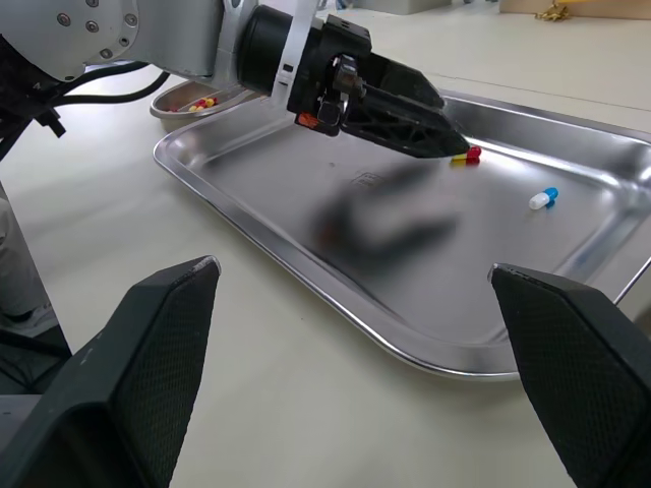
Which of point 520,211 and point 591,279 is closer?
point 591,279

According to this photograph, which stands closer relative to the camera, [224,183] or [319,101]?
[319,101]

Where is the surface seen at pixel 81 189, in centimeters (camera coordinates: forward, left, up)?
(31.3, 19.2, 4.7)

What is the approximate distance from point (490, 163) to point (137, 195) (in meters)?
0.253

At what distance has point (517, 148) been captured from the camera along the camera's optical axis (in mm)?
272

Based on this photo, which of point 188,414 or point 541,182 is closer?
point 188,414

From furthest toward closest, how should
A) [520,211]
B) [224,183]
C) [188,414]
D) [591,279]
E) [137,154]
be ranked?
[137,154] → [224,183] → [520,211] → [591,279] → [188,414]

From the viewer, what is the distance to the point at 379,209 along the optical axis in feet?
0.782

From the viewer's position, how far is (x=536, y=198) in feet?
0.712

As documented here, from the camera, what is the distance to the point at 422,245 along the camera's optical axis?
0.683 feet

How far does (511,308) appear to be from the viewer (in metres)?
0.094

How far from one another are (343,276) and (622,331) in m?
0.138

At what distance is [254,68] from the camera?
22.4 cm

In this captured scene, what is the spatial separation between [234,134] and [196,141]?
0.109 ft

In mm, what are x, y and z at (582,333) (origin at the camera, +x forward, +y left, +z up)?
(68, -46, -15)

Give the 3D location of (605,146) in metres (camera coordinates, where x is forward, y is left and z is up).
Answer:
(0.231, -0.170, 0.060)

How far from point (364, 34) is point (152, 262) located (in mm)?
178

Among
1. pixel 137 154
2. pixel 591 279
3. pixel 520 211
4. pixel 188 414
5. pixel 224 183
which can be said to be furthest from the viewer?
pixel 137 154

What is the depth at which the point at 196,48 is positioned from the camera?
0.217 metres

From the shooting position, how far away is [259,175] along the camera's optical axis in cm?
29.1

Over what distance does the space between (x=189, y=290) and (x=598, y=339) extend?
0.075m

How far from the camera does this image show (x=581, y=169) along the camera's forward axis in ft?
0.797

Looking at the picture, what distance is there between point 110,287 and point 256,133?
189 mm
